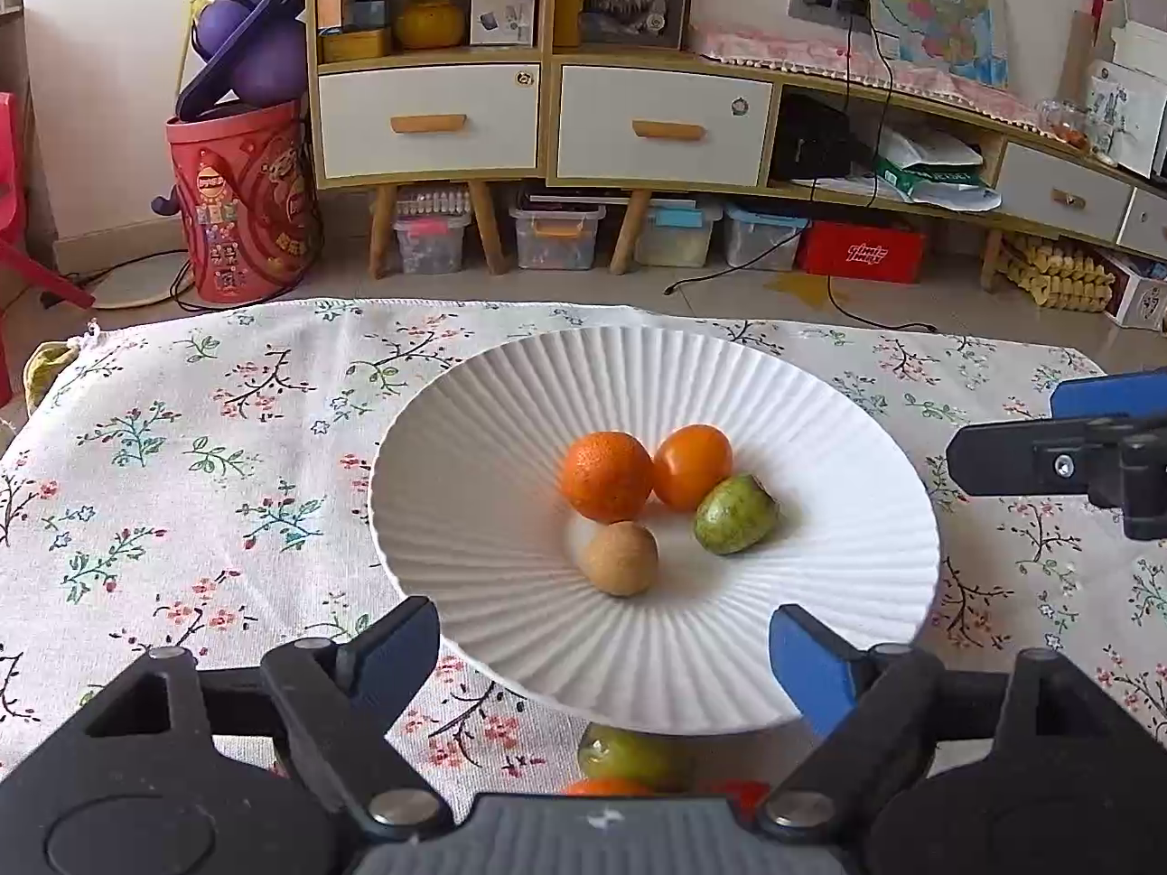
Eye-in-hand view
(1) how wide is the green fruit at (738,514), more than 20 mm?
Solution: Yes.
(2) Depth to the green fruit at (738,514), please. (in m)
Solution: Somewhere near 0.251 m.
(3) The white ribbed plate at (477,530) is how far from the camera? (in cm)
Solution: About 24.2 cm.
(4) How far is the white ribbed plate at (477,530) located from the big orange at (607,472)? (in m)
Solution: Somewhere around 0.054 m.
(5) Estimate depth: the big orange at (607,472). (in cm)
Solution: The camera is 25.5 cm from the big orange at (607,472).
